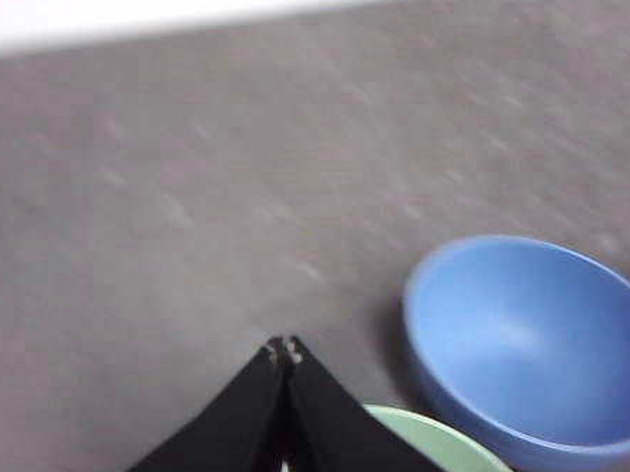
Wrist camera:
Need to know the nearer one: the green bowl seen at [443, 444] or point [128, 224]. It's the green bowl seen at [443, 444].
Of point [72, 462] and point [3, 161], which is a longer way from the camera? Point [3, 161], it's more distant.
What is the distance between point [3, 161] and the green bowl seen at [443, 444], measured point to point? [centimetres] I'd say 46.6 centimetres.
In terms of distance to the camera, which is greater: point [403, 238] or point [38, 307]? Point [403, 238] is more distant.
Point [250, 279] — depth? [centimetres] Roughly 48.7 centimetres from the viewpoint.
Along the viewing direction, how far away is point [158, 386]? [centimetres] Estimated at 41.0 centimetres.
